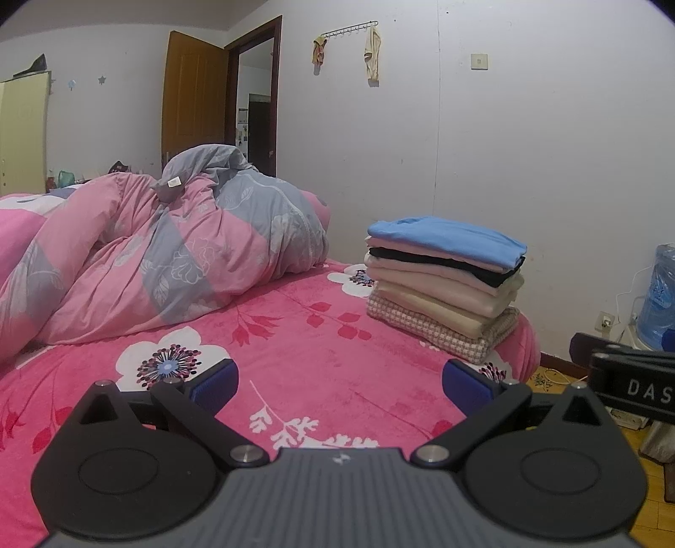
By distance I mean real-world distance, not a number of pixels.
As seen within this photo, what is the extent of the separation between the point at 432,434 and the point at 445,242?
0.333 meters

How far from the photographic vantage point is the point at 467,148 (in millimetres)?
1356

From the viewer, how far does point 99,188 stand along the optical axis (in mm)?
663

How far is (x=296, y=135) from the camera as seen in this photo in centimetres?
205.1

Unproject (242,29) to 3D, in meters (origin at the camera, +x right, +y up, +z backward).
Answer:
(-0.891, 2.400, -2.056)

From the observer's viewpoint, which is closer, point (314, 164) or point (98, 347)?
point (98, 347)

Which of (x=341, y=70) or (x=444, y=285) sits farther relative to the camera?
(x=341, y=70)

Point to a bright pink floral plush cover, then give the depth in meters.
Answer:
(320,362), 0.563 meters

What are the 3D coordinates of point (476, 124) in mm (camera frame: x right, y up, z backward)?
(669, 803, -1282)

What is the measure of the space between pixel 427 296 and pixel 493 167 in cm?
108.4

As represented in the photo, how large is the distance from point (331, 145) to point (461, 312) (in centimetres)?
166.5

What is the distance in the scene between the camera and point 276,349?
598 mm

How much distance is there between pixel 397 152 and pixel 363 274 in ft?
3.215

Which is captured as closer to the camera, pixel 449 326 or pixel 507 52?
pixel 449 326

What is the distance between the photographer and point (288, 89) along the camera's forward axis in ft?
6.409

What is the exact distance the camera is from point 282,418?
424 millimetres

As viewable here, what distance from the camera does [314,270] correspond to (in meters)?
1.001

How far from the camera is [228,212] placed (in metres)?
0.828
